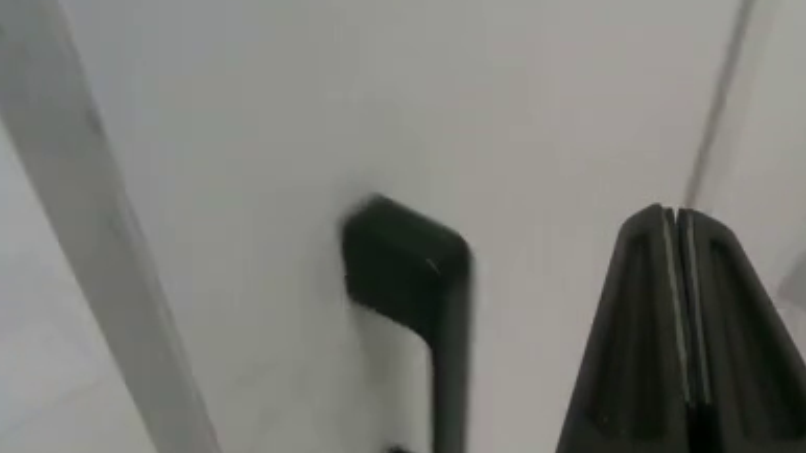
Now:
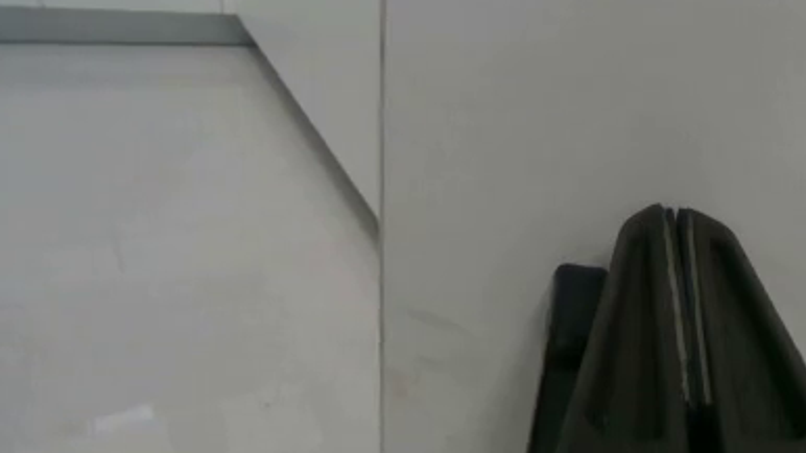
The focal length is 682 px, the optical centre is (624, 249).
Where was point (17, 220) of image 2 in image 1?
out of view
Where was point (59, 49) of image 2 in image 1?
out of view
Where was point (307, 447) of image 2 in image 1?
[27, 320]
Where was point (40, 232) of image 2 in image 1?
out of view
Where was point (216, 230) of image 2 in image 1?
out of view
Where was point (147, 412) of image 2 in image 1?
out of view
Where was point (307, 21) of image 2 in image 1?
out of view
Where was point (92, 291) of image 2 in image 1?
out of view
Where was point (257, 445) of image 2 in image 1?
out of view
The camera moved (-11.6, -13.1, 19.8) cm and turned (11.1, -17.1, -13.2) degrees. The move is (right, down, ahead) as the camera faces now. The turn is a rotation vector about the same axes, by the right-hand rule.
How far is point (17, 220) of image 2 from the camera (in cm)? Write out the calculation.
Same point in image 1: out of view, so can't triangulate
Depth by eye ≈ 118.9 cm
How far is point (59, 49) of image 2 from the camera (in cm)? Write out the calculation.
Same point in image 1: out of view, so can't triangulate
Depth by eye ≈ 172.7 cm
